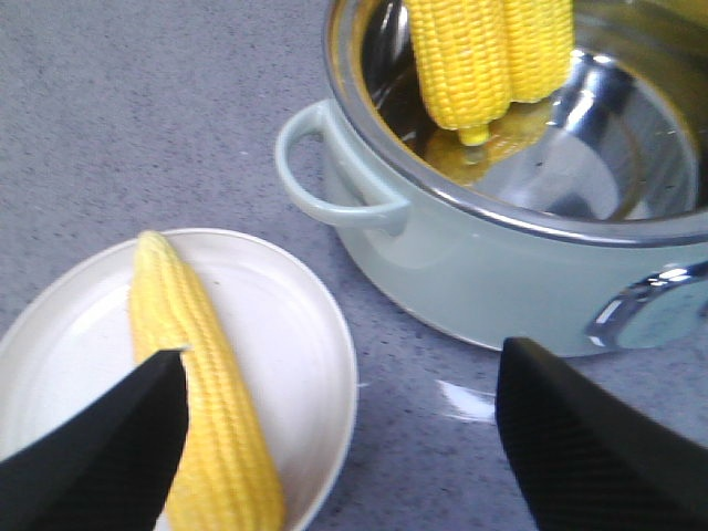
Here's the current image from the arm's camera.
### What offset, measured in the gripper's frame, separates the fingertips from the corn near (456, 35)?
62 millimetres to the right, 66 millimetres up, 202 millimetres forward.

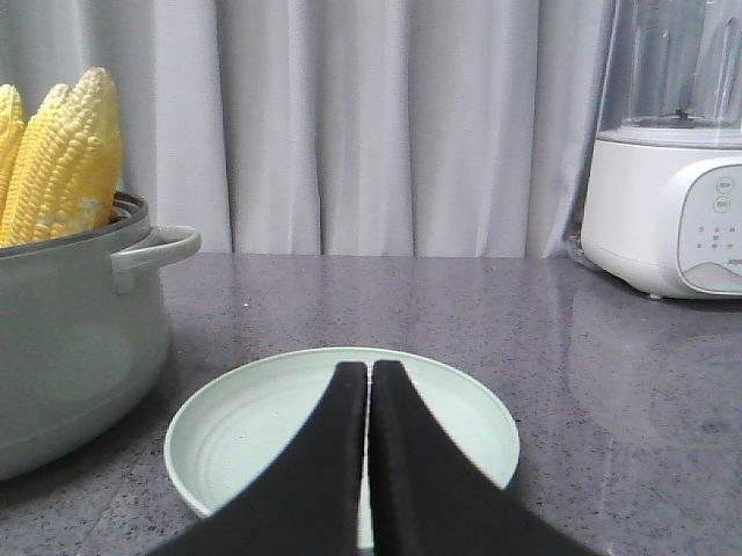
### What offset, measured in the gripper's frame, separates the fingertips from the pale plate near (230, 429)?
86 millimetres to the left, 155 millimetres down, 195 millimetres forward.

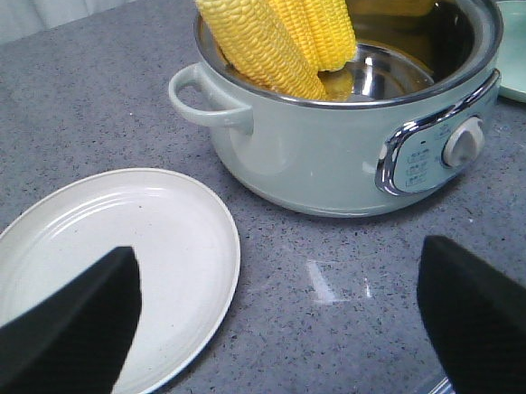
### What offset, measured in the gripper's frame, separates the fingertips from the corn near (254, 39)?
14 millimetres to the left, 35 millimetres up, 211 millimetres forward.

